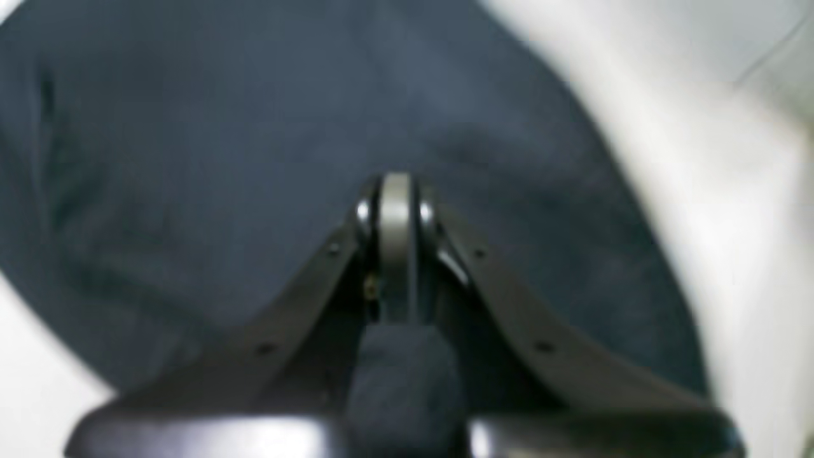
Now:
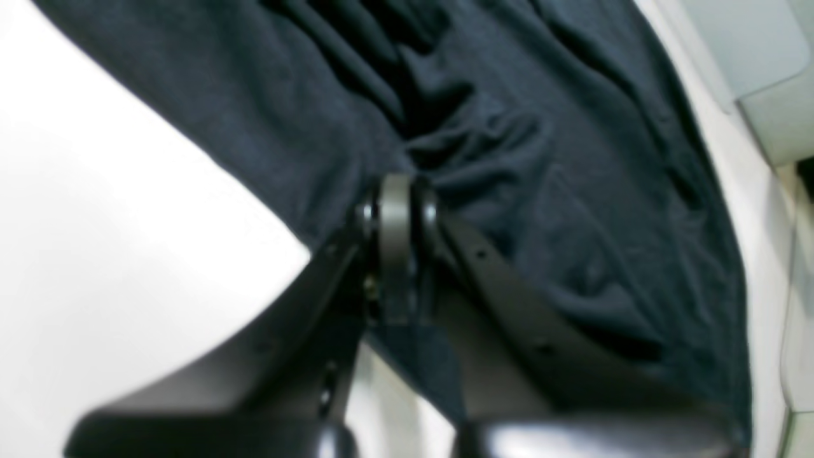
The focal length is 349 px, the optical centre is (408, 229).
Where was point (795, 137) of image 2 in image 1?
out of view
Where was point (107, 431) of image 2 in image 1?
on the gripper
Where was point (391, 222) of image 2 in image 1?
moved
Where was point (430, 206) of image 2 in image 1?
on the gripper
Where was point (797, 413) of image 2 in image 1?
out of view
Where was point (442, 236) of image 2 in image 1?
on the gripper
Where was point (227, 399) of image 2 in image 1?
on the gripper
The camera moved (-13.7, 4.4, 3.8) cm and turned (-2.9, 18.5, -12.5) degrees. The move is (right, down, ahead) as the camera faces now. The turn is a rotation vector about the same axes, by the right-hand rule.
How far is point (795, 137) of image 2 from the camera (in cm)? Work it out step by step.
In image 1: out of view, so can't triangulate
Depth by eye ≈ 40.3 cm
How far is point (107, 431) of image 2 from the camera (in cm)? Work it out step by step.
In image 1: it moves with the camera, so can't triangulate
Depth by eye ≈ 3.6 cm
